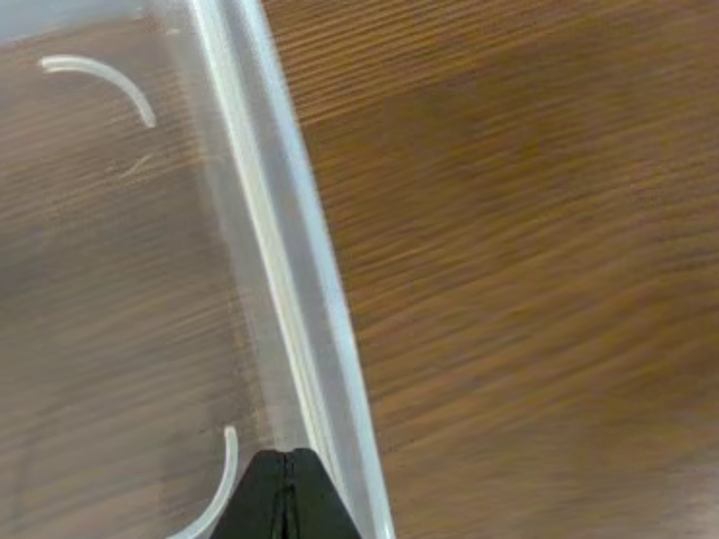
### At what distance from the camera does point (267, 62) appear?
19.2 centimetres

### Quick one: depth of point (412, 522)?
18.3 centimetres

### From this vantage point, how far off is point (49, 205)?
17.7 centimetres

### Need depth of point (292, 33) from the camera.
19.4 centimetres

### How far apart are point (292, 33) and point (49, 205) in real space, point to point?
9.1 centimetres

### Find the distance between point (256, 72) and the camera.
19.1 centimetres

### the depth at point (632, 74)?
20.9 centimetres

